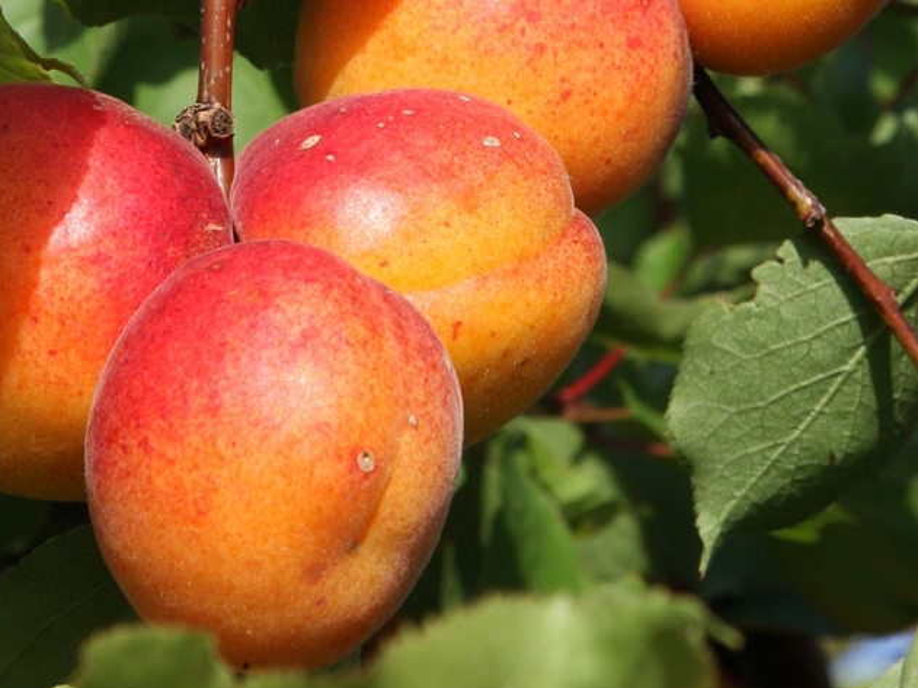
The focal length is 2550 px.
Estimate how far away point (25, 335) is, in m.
0.292
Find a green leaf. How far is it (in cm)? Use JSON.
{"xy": [811, 377], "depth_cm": 35.2}
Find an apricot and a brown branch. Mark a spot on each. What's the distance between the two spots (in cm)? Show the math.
Apricot: at (274, 454), depth ≈ 27.0 cm
Brown branch: at (860, 277), depth ≈ 34.7 cm
Difference in the image plane ≈ 7.9 cm
Depth difference = 34.7 - 27.0 = 7.7 cm
Straight-line distance = √(difference in the image plane² + depth difference²) = √(7.9² + 7.7²) = 11.0 cm
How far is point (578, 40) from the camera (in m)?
0.319
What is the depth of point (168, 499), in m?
0.273
